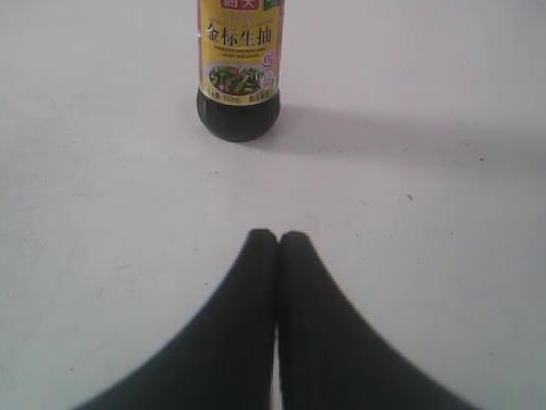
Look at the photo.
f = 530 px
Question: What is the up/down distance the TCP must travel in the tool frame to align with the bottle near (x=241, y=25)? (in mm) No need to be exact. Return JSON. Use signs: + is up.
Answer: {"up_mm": 17}

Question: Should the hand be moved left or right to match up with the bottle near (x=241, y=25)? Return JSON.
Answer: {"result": "left"}

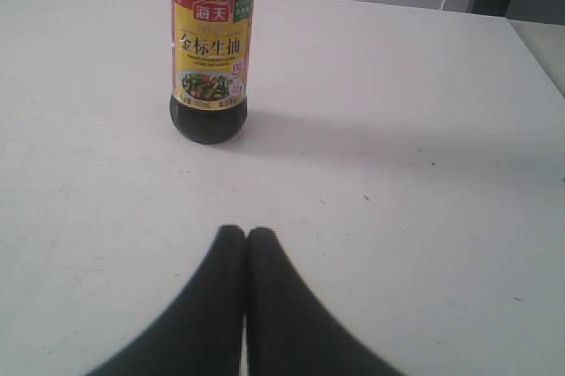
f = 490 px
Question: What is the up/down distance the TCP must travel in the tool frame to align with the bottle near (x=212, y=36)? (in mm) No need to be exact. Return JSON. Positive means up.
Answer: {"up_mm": 17}

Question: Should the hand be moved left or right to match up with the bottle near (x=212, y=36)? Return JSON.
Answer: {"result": "left"}

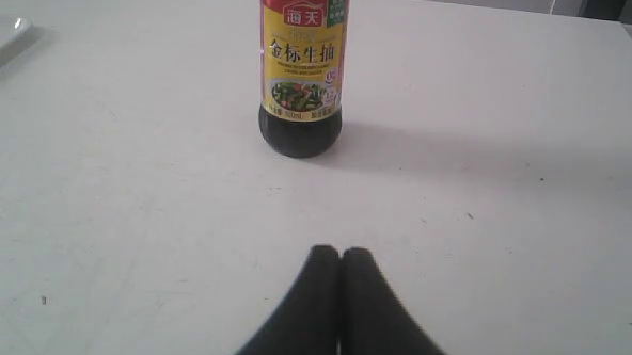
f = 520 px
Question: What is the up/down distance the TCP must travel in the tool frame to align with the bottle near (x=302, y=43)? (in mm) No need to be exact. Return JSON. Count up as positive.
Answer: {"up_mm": 16}

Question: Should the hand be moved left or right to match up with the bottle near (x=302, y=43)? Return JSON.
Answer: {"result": "left"}

